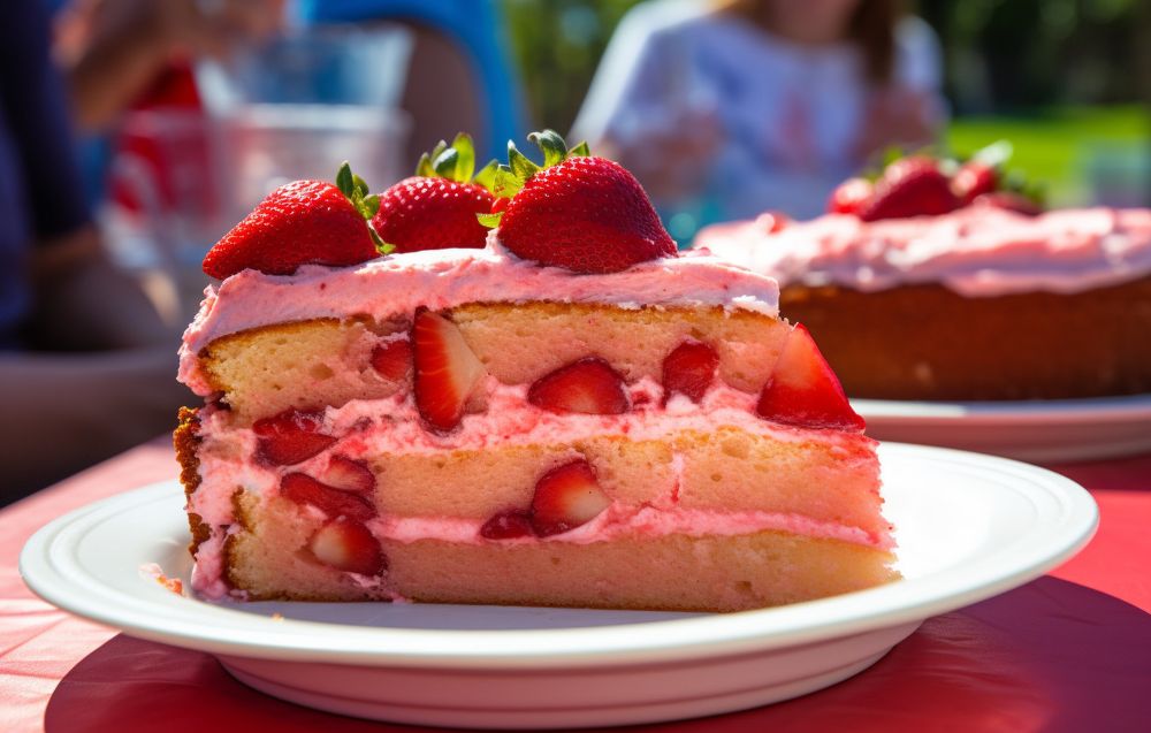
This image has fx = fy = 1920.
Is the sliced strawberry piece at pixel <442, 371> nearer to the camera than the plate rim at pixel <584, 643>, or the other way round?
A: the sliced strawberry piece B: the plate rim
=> B: the plate rim
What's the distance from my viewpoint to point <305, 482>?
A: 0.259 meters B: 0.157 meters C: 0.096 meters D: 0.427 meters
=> D: 0.427 meters
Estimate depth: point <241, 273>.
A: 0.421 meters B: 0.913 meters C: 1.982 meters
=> A: 0.421 meters
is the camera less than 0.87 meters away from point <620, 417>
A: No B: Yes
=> B: Yes
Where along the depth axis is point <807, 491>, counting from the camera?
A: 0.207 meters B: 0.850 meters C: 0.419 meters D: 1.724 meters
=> C: 0.419 meters
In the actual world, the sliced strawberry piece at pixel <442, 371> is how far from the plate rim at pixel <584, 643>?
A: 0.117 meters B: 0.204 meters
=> A: 0.117 meters
